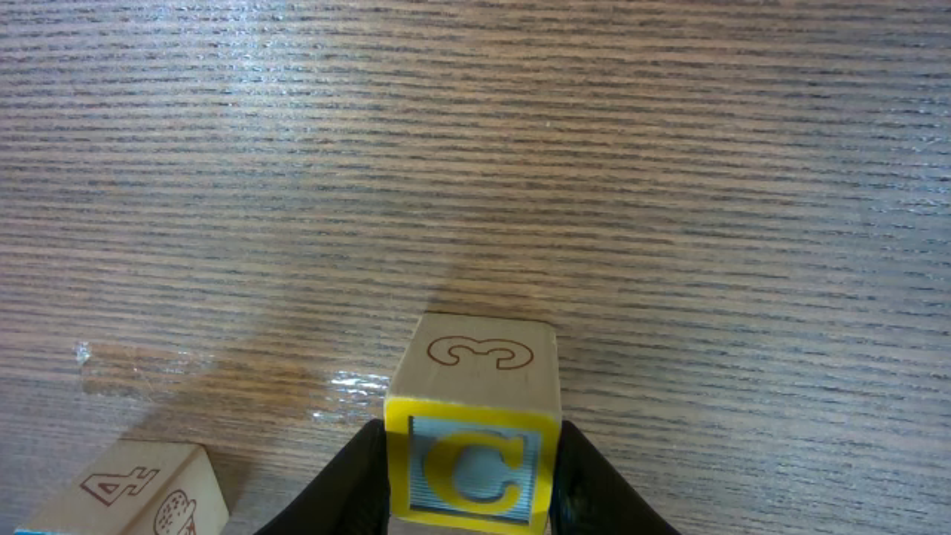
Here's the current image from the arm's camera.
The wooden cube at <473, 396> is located 1.9cm from the end effector's fingertips.
